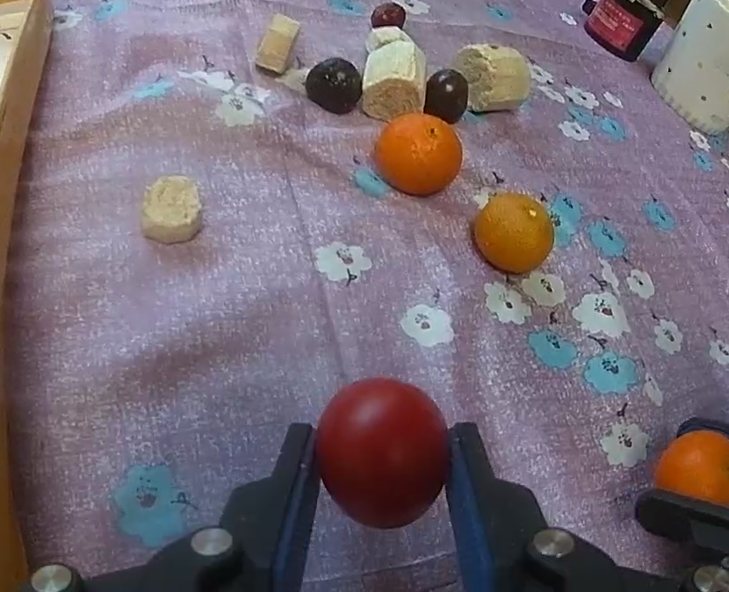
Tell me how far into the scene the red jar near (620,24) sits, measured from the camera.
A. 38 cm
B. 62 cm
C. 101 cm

A.

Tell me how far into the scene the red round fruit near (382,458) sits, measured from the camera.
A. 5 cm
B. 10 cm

B.

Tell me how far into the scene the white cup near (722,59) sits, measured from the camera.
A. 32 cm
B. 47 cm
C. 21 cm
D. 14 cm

A.

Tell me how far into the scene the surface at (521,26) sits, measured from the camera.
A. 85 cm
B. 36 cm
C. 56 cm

B.

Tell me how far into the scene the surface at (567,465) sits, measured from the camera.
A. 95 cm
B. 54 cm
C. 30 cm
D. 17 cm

D.

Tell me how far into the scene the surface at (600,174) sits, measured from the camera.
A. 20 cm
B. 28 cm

B.

